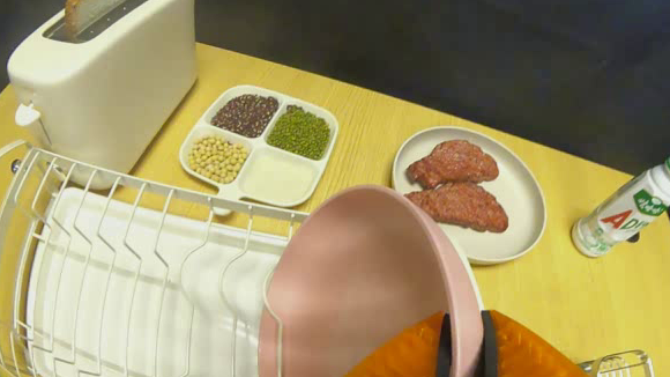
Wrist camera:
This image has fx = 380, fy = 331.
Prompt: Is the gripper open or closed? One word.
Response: Closed

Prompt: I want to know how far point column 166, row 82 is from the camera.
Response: 15.8 inches.

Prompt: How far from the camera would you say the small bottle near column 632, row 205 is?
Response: 12.8 inches.

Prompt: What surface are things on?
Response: They are on a light yellow wooden table.

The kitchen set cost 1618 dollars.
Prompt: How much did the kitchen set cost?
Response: The kitchen set cost 1618 dollars.

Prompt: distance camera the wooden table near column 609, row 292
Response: 14.9 inches.

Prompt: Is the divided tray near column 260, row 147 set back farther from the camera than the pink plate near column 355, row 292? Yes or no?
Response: Yes.

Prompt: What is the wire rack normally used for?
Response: Drying dishes

